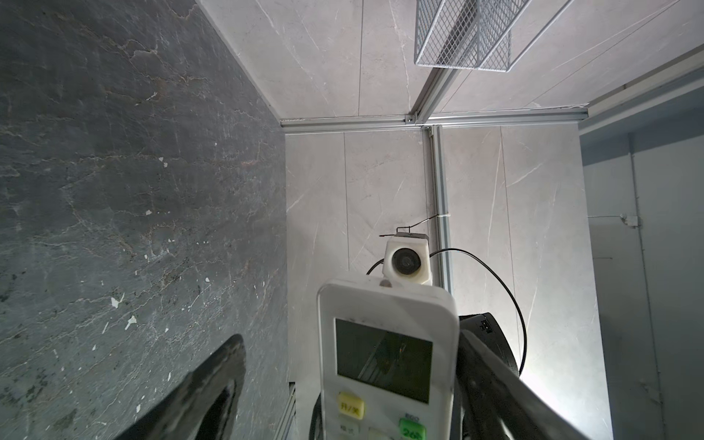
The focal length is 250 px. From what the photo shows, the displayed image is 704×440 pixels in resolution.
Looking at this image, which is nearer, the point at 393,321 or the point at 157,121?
the point at 393,321

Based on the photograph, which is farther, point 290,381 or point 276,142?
point 290,381

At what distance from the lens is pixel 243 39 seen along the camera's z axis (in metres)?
0.43

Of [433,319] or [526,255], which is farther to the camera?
[526,255]

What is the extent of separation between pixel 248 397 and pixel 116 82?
46.7 centimetres

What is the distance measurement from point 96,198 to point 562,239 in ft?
3.42

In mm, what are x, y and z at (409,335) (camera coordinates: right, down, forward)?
(20, 40, 84)

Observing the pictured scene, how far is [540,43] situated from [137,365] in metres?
0.75

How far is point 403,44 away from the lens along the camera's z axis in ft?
1.54

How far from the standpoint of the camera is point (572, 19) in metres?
0.42

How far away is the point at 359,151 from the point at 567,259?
72.7 centimetres

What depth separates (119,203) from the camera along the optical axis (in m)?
0.20

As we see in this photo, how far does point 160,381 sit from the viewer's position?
9.53 inches

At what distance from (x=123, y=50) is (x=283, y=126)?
57.1 centimetres

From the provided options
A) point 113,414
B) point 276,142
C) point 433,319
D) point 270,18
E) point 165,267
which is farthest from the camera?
point 276,142

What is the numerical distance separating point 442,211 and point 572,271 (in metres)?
0.45

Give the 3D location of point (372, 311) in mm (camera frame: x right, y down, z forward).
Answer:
(7, 33, 86)

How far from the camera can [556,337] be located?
752mm

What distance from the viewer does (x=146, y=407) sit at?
22.6 cm

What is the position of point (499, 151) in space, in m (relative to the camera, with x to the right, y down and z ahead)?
(0.479, -0.173, 0.796)

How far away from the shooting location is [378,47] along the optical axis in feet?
1.56

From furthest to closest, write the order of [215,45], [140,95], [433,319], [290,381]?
1. [290,381]
2. [215,45]
3. [140,95]
4. [433,319]

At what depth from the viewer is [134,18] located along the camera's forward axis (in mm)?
225
